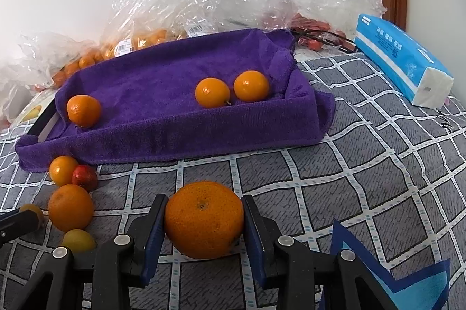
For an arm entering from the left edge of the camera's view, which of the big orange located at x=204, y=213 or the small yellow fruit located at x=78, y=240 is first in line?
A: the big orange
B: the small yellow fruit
B: the small yellow fruit

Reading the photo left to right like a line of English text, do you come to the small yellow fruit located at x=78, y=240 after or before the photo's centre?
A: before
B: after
A: before

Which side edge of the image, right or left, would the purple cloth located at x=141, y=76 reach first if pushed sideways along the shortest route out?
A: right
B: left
B: left

